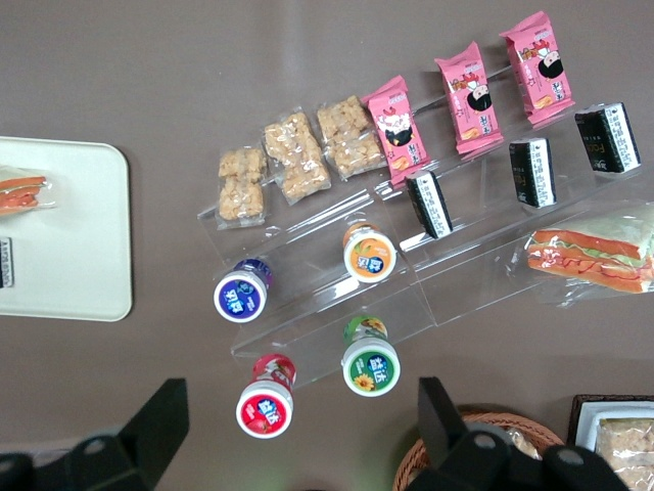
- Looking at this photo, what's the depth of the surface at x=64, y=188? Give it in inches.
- 22.5 inches
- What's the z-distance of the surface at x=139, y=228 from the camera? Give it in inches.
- 23.0 inches
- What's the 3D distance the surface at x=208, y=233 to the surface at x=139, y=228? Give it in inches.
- 4.1 inches
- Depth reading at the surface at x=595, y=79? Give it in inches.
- 21.3 inches
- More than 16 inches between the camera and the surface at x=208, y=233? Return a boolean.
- True
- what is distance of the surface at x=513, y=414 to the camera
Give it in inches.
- 23.3 inches
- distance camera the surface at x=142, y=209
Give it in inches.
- 22.8 inches
